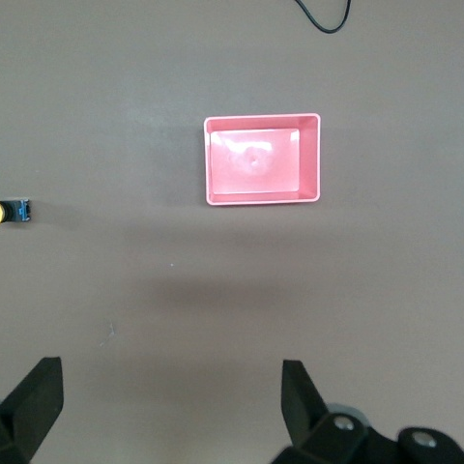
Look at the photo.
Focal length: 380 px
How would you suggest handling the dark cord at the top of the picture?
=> Grip it gently and avoid tugging, since its other end is out of view.
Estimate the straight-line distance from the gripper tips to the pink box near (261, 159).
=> 42.0 centimeters
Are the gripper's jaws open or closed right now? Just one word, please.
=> Open
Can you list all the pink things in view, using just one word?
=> Box
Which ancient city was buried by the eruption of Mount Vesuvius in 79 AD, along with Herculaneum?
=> Pompeii
